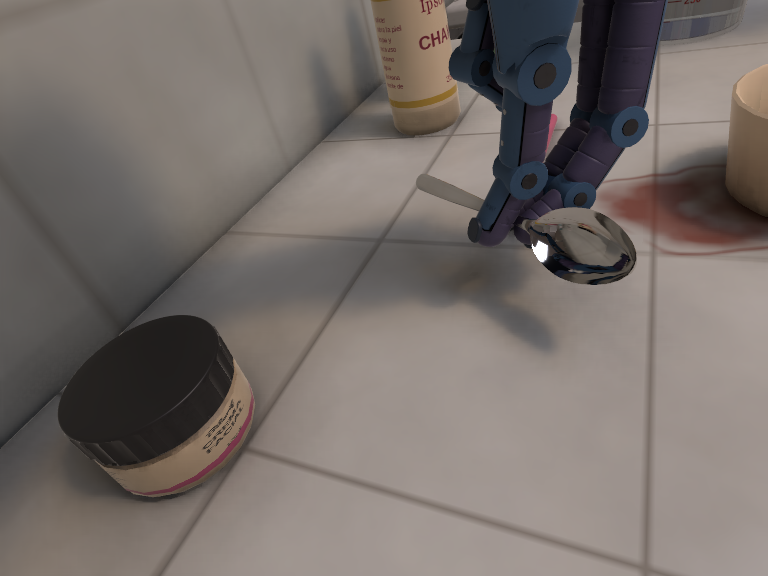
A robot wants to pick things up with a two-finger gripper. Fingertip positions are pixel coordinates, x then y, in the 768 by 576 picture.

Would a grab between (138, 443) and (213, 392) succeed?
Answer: No

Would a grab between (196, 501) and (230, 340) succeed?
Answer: Yes

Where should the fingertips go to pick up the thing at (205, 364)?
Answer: [[79, 493], [259, 354]]

